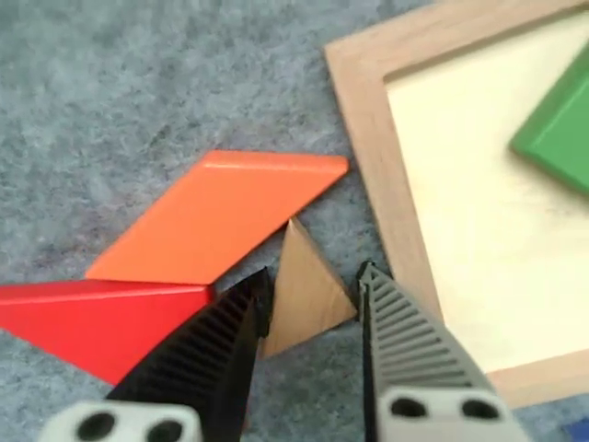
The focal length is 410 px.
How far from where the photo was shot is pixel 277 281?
0.369ft

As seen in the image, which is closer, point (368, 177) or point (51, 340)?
point (368, 177)

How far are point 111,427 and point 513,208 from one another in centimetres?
10.1

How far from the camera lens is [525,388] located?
0.127 metres

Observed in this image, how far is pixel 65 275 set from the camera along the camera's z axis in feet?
0.396

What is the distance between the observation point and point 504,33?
86 mm

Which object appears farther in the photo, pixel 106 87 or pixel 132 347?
pixel 132 347

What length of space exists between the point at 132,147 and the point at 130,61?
2.0cm

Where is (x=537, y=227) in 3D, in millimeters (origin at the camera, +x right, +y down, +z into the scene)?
(63, 2, 107)

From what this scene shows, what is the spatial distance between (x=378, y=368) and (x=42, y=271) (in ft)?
0.318

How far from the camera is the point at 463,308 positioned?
120mm

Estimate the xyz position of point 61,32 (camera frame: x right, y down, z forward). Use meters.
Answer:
(-0.052, -0.042, 0.092)

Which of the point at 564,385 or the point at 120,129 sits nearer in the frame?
the point at 120,129

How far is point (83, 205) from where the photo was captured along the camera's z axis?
0.110 m

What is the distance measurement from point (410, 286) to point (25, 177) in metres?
0.104

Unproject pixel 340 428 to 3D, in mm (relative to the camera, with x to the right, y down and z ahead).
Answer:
(16, 73, 148)

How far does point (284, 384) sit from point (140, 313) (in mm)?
55

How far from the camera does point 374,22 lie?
90mm

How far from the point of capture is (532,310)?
12.1 centimetres

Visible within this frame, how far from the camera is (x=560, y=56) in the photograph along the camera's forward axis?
3.57 inches

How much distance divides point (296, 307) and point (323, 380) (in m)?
0.039
